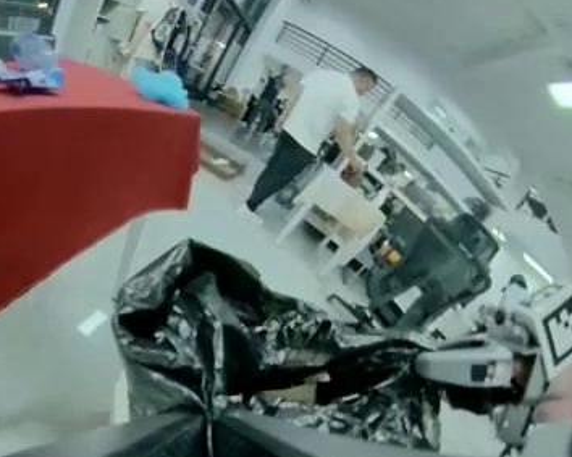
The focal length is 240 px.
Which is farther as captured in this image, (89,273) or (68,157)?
(89,273)

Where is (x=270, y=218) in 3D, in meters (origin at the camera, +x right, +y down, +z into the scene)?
(-0.159, -0.105, 2.680)

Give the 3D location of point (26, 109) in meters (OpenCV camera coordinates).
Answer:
(-0.262, -0.160, 0.171)

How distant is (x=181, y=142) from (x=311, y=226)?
282.5cm

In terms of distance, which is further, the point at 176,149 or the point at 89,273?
the point at 89,273

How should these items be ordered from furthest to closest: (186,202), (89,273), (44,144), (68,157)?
(89,273) → (186,202) → (68,157) → (44,144)

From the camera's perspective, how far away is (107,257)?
959mm

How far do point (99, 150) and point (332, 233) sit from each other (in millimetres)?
2774

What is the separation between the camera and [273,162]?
7.510 ft

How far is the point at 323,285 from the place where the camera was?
2.227 metres

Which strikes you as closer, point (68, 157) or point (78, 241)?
point (68, 157)

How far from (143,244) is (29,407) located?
0.987m

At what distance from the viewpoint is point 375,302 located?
1.617m

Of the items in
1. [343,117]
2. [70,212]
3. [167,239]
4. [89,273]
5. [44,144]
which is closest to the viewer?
[44,144]

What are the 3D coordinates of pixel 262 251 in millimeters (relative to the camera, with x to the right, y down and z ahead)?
(-183, 178, 1988)

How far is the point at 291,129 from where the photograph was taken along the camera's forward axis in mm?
2199

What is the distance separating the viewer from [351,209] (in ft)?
6.909

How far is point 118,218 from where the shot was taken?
454 mm

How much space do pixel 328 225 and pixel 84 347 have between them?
8.783ft

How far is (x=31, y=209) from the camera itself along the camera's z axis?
21.7 centimetres

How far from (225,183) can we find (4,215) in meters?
2.640

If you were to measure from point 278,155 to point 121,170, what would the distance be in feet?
6.414

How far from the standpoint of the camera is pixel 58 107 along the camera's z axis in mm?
215
